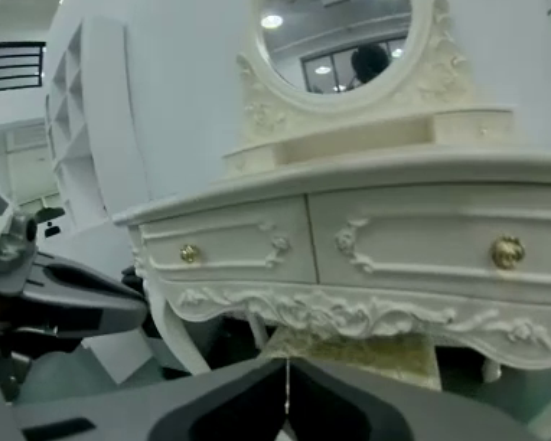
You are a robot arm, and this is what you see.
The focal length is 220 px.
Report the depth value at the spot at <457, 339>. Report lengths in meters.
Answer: 0.179 meters
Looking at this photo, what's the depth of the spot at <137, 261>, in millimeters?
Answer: 491 millimeters
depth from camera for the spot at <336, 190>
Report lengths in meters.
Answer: 0.226 meters
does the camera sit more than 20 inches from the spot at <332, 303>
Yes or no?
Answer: no
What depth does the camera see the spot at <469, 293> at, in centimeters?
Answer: 16.9 centimeters
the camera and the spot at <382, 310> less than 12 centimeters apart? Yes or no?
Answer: no
